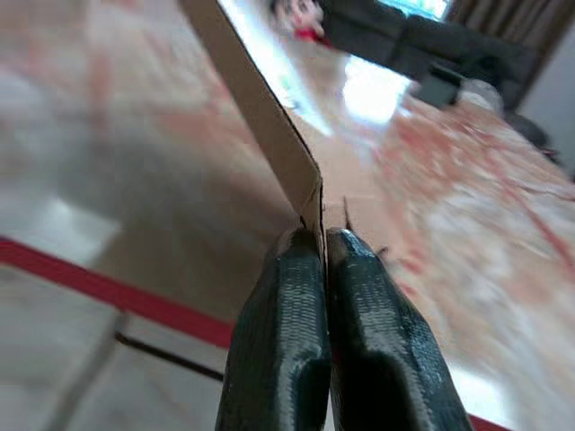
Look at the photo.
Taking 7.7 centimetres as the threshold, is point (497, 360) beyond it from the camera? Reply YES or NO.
YES
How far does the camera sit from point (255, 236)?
~21.3 centimetres
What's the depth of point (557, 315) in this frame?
~23.8 centimetres
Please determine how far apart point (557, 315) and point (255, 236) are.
~20.7 centimetres
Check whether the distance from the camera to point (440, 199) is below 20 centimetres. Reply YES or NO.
NO
